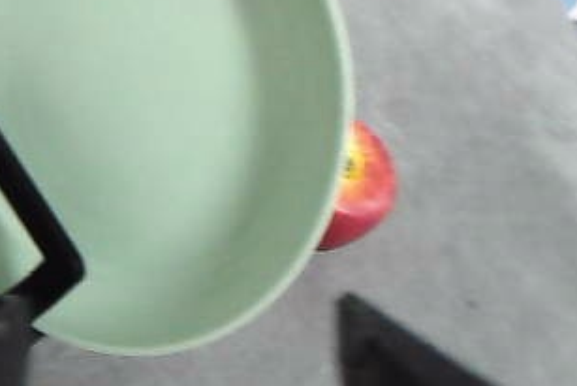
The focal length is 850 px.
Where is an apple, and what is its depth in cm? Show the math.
Pixel: (367, 179)
Edge pixels: (351, 242), (379, 138)
Apparent size = sqrt((379 - 351)**2 + (242 - 138)**2) = 108 px
Physical size ~ 5.8 cm
Distance = focal length * physical size / apparent size = 850 * 5.8 / 108 = 45.6 cm
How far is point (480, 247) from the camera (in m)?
0.557
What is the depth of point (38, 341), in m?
0.373
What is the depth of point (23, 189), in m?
0.317
